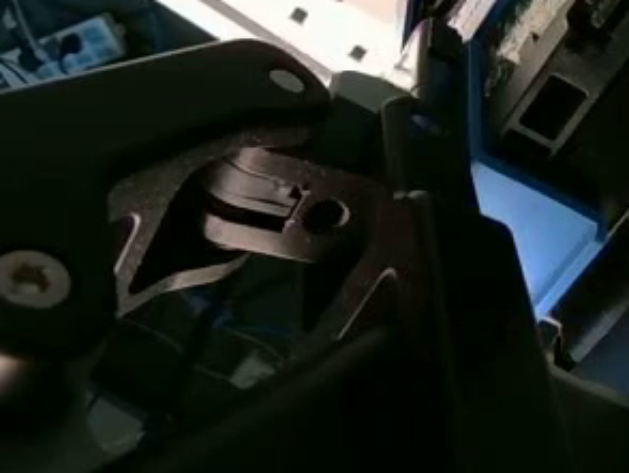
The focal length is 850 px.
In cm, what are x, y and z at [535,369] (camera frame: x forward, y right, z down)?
(8.2, 2.2, 1.3)

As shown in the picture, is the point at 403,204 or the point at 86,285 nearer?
the point at 86,285

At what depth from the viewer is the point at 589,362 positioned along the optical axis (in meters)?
0.123

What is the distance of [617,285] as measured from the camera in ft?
0.408

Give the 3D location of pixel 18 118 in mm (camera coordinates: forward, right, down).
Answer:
(88, -29, -12)

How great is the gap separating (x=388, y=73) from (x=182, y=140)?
0.403m

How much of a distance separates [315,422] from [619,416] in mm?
35

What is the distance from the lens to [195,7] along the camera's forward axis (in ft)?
1.611

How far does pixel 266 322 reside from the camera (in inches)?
67.88

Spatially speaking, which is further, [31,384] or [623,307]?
[623,307]

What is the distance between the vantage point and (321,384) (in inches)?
3.16

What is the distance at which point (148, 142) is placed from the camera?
93mm

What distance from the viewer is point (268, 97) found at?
0.109 meters

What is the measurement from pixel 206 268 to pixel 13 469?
46 mm

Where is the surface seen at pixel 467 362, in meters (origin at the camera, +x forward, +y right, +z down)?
(0.080, 0.015, 0.012)

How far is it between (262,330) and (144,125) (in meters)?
1.661

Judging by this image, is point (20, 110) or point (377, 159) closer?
point (20, 110)

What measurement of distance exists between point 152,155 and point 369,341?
3.0 cm

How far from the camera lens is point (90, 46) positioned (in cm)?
144.8

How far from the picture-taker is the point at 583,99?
11.7 centimetres
